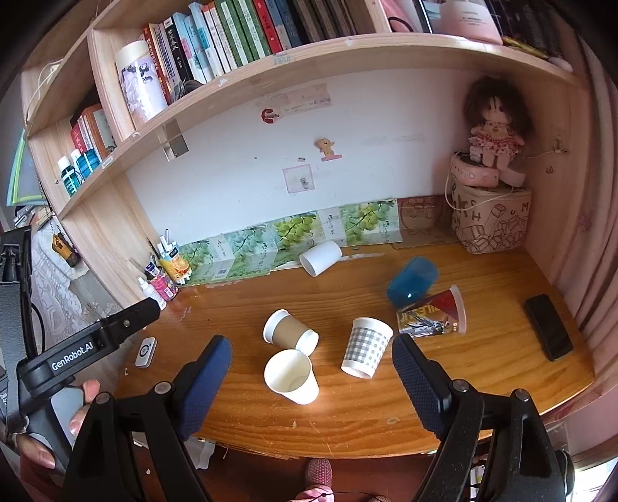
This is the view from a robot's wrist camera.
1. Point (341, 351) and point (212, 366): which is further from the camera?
Point (341, 351)
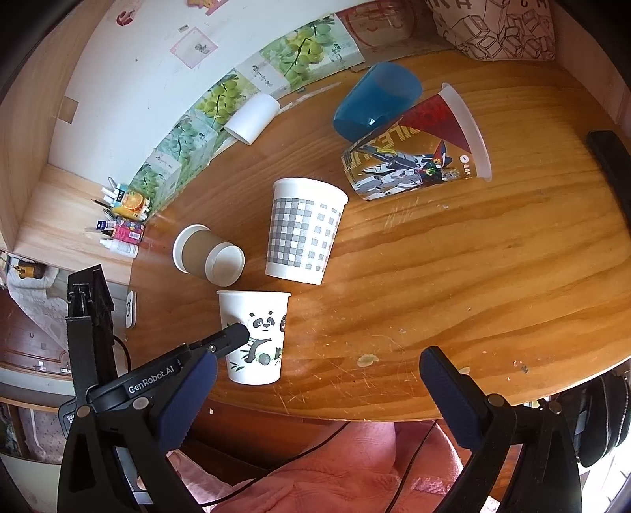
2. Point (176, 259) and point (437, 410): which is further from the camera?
Point (176, 259)
